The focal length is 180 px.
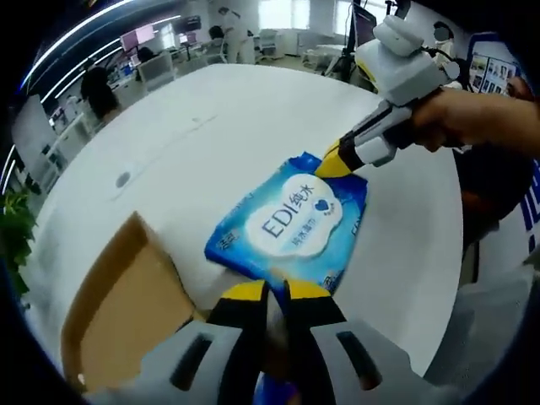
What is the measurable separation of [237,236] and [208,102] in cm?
42.1

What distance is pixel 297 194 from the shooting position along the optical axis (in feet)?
0.607

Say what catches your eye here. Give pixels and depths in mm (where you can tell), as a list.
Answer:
- open brown shoe box (118, 312)
- white table (211, 110): 379 mm

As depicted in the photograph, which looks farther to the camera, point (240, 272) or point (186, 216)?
point (186, 216)

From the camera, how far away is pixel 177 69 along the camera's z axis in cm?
164.9

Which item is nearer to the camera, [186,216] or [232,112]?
[186,216]

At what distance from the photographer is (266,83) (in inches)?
18.69

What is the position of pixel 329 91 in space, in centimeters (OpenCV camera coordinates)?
(15.6, -32.4, 43.9)

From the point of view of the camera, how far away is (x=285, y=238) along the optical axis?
0.519 feet

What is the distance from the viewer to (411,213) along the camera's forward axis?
0.212 metres

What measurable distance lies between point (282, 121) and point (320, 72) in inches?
89.54

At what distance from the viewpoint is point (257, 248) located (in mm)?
153

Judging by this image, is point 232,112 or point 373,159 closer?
point 373,159

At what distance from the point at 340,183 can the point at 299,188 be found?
0.162 feet

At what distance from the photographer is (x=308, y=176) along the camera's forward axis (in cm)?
19.9

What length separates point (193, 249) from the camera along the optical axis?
191 mm

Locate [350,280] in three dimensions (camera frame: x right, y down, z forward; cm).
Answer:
(8.0, 8.6, 16.9)

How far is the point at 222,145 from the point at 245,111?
126 millimetres
